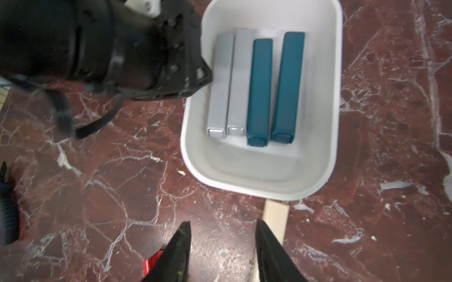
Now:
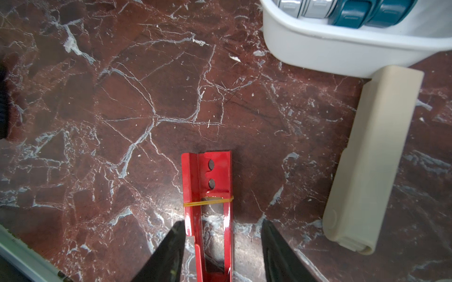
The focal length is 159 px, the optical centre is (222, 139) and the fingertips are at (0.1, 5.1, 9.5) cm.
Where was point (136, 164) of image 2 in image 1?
[115, 259]
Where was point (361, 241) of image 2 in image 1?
out of view
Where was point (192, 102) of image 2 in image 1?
[153, 208]
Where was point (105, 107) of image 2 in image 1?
[90, 212]
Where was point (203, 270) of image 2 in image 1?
out of view
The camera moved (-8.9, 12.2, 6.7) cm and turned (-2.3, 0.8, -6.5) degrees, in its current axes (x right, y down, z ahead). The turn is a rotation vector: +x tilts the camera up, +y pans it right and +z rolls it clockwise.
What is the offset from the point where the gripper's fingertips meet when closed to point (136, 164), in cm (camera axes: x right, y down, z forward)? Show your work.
Same point in image 1: (115, 259)
Lens distortion: small, but non-square pixels can throw off triangulation
Depth by eye ≈ 19.2 cm
Right of the camera ≈ -10.4 cm
Down from the camera ≈ 2.8 cm
From the fingertips = (right, down, depth) - fingertips = (-10.4, 2.8, 19.2) - (0.1, 5.1, 9.5) = (-10.5, -2.3, 9.7) cm
Would closing now pinch that exact spot? no
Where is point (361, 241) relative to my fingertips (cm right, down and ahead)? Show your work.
Same point in image 1: out of view, so can't triangulate
Depth by eye ≈ 11.9 cm
Right of the camera ≈ 10.5 cm
Down from the camera ≈ 7.2 cm
From the fingertips = (right, down, depth) - fingertips = (10.5, 7.2, 11.9) - (0.1, 5.1, 9.5) = (10.4, 2.1, 2.4) cm
Would closing now pinch that exact spot? no
